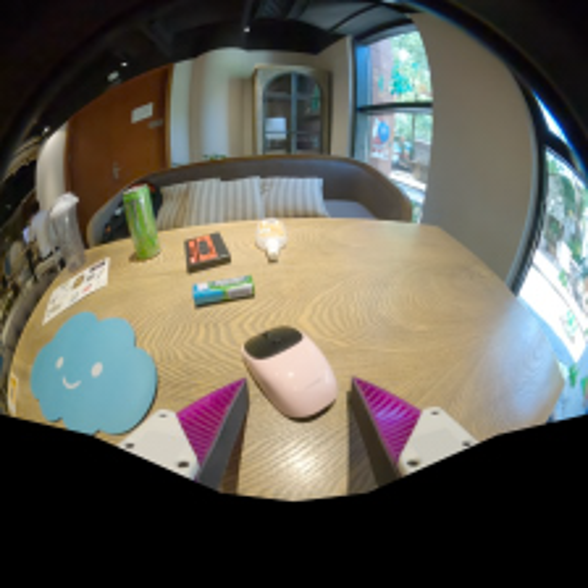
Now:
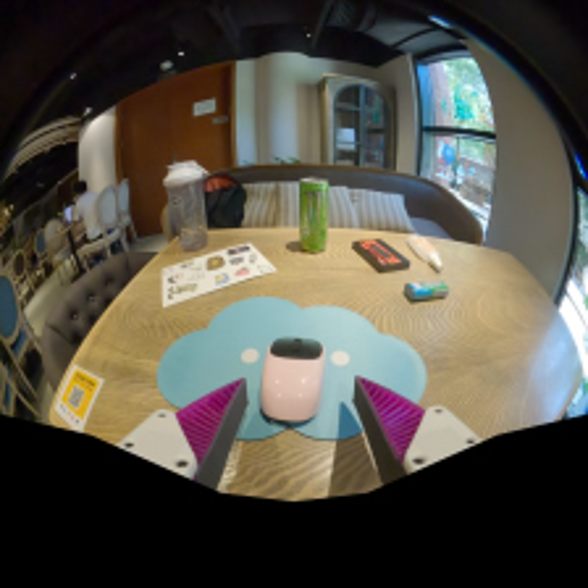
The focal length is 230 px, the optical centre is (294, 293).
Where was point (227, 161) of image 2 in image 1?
[161, 164]
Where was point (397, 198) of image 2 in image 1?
[314, 182]
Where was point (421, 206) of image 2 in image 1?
[342, 187]
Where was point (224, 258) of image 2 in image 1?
[86, 276]
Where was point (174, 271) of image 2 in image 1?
[57, 292]
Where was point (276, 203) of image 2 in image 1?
[185, 204]
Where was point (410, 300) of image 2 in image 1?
[198, 305]
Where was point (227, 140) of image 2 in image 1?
[161, 143]
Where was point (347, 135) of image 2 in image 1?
[278, 124]
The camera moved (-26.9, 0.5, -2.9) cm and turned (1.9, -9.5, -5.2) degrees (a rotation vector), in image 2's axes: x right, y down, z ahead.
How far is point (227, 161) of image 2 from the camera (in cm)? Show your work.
Match in image 1: (161, 164)
Lens distortion: too large to triangulate
Depth by eye ≈ 251.2 cm
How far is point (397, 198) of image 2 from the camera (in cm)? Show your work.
Match in image 1: (314, 182)
Lens distortion: too large to triangulate
Depth by eye ≈ 123.1 cm
